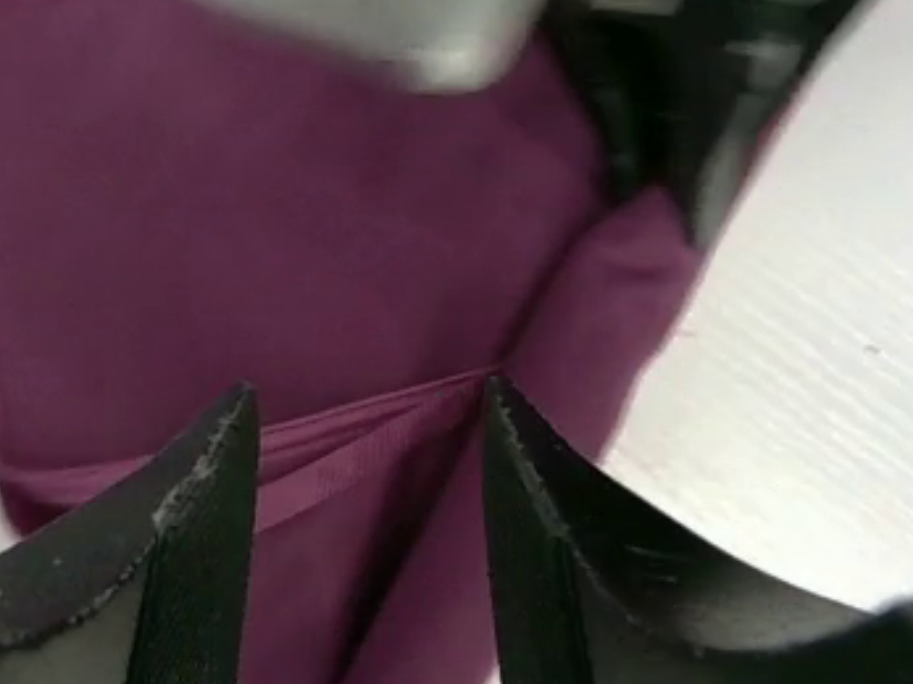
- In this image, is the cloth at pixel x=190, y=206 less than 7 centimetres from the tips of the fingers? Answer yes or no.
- no
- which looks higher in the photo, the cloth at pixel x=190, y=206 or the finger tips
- the cloth at pixel x=190, y=206
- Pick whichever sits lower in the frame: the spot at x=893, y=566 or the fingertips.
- the spot at x=893, y=566
